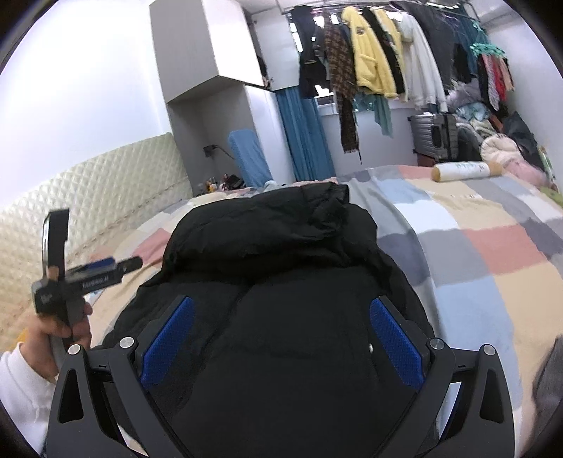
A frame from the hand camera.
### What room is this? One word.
Bedroom

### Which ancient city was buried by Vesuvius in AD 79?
Pompeii

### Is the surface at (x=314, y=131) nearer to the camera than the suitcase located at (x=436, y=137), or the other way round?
The suitcase located at (x=436, y=137) is closest.

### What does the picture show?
A black garment lies on a bed with a pastel patchwork cover, with gripper jaws in front, a hand holding a device at the left, and clothes hanging in the background.

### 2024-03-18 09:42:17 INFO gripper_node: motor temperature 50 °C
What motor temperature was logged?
50 °C

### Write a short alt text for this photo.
A black garment spread out on a bed with a patchwork cover, with clothes hanging behind it.

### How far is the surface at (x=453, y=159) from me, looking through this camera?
The surface at (x=453, y=159) sits about 1.33 metres away.

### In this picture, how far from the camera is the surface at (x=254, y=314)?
The camera is 0.30 metres from the surface at (x=254, y=314).

